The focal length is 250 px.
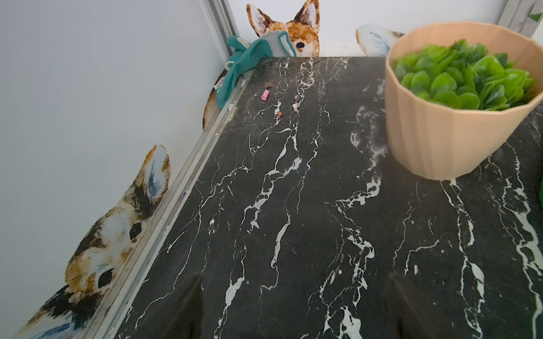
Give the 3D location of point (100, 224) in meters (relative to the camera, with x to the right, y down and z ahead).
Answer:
(-0.210, 0.062, 0.341)

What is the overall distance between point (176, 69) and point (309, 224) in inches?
12.75

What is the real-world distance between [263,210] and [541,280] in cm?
28.1

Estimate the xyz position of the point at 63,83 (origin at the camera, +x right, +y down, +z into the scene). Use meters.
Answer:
(-0.210, -0.084, 0.270)

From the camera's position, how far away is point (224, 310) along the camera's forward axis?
0.271 metres

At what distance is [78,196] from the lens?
1.013 ft

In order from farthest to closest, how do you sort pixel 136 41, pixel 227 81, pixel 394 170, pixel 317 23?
pixel 227 81 > pixel 317 23 > pixel 136 41 > pixel 394 170

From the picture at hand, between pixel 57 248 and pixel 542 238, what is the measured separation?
496 mm

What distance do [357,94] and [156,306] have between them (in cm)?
37.9

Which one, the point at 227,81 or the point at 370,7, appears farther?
the point at 227,81

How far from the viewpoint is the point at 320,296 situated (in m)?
0.253

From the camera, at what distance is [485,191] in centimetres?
25.9

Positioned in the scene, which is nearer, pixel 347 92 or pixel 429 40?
pixel 429 40

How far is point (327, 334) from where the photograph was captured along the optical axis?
0.235 metres

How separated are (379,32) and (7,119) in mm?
504

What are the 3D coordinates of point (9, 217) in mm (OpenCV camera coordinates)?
(-229, 38, 249)

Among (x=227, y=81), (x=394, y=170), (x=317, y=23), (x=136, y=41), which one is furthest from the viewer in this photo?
(x=227, y=81)

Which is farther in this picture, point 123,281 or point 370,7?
point 370,7

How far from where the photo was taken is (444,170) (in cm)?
25.3

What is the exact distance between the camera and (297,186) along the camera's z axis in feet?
1.073

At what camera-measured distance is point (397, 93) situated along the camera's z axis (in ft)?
0.713

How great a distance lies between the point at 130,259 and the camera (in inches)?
14.67

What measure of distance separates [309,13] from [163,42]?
10.17 inches
